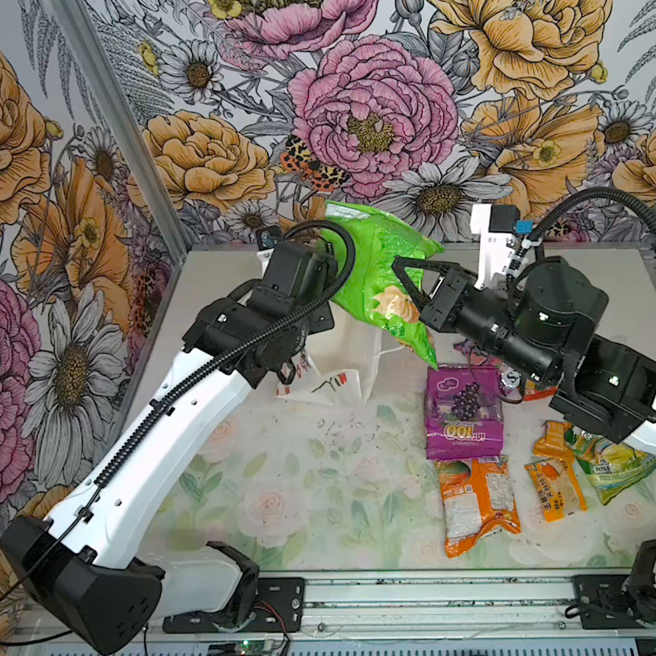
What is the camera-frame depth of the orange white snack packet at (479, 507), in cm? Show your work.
Opposite edges: (441, 510), (517, 504)
True size ~ 12.6 cm
Size in the image = sqrt((517 - 441)**2 + (510 - 504)**2) = 76 px
Focal length ~ 510 px
Depth = focal length * true size / size in the image = 510 * 12.6 / 76 = 84.6 cm
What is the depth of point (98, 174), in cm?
92.6
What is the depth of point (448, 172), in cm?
110.9
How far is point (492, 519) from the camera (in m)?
0.806
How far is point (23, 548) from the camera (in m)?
0.384
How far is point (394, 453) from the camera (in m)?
0.905
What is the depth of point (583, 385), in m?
0.460
